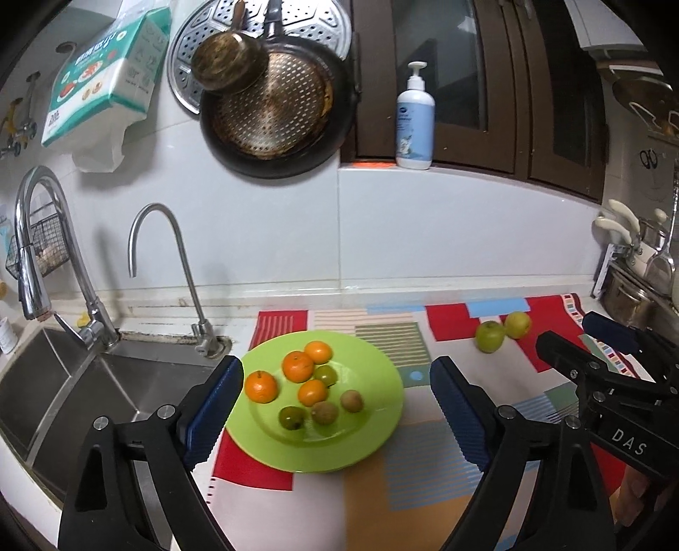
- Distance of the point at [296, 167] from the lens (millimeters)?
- 336 millimeters
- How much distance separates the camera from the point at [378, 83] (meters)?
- 0.341 meters
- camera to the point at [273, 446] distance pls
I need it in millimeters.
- 231 millimeters
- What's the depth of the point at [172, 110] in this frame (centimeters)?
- 28.4 centimeters
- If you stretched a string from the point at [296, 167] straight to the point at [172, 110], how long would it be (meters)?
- 0.245 meters
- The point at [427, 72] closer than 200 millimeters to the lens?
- no
